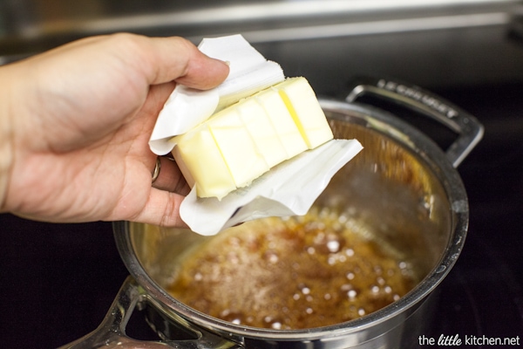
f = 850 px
Q1. With the stick of butter seen at (x=251, y=137) as zero, what's the depth of the pot handle seen at (x=427, y=109)?
A. 5.9 centimetres B. 11.7 centimetres
A1. B

Q2. Now find how far the pot handle seen at (x=427, y=109) is from the stick of butter seen at (x=251, y=137).
A. 16.8 centimetres B. 10.4 centimetres C. 6.4 centimetres
A2. A

Q3. How far does pixel (x=131, y=286) lie from the point of view of this shot?
A. 20.7 centimetres B. 45.5 centimetres
A3. B

Q4. From the camera, how far is pixel (x=269, y=133)?
A. 46.0 centimetres B. 21.0 centimetres
A4. A

Q5. How far does pixel (x=131, y=286) sit from pixel (x=269, y=133)?
A. 5.6 centimetres B. 11.1 centimetres
A5. B

